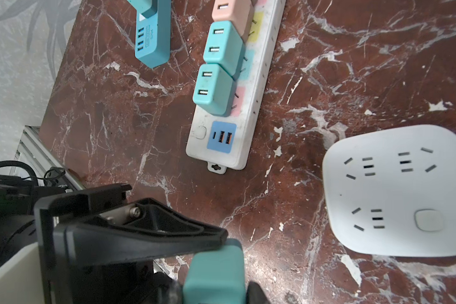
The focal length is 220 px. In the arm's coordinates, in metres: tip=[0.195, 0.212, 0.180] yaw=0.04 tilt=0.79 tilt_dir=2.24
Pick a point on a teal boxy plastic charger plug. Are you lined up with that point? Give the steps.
Teal boxy plastic charger plug: pixel (213, 267)
Spot straight below the gripper: (287, 236)
Offset right in the picture ≈ 0.002 m
Offset up in the picture ≈ 0.009 m, ignoring height (the point only appears below the landing spot because of the viewpoint)
Picture right, in the arm's axes = (cos(yaw), sin(yaw)) = (cos(0.04), sin(0.04)) = (0.999, 0.040)
Picture up, in the arm's axes = (-sin(yaw), cos(yaw)) = (-0.040, 0.999)
Move = offset right * picture right + offset up * picture up = 0.002 * (0.999, 0.040) + 0.009 * (-0.040, 0.999) = (0.002, 0.009) m
Goal = tip + move = (0.195, 0.212) + (0.002, 0.009) = (0.197, 0.221) m
Length of the move = sqrt(0.002^2 + 0.009^2) = 0.009 m
Lined up (within 0.02 m)? 0.009 < 0.02, so yes
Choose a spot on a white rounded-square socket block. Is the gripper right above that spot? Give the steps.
White rounded-square socket block: pixel (400, 191)
Spot straight below the gripper: (287, 236)
Offset right in the picture ≈ 0.098 m
Offset up in the picture ≈ 0.043 m
Picture right, in the arm's axes = (cos(yaw), sin(yaw)) = (cos(0.04), sin(0.04)) = (0.999, 0.040)
Picture up, in the arm's axes = (-sin(yaw), cos(yaw)) = (-0.040, 0.999)
Move = offset right * picture right + offset up * picture up = 0.098 * (0.999, 0.040) + 0.043 * (-0.040, 0.999) = (0.096, 0.047) m
Goal = tip + move = (0.195, 0.212) + (0.096, 0.047) = (0.291, 0.259) m
Length of the move = sqrt(0.096^2 + 0.047^2) = 0.107 m
Lined up (within 0.02 m)? 0.107 >= 0.02, so no
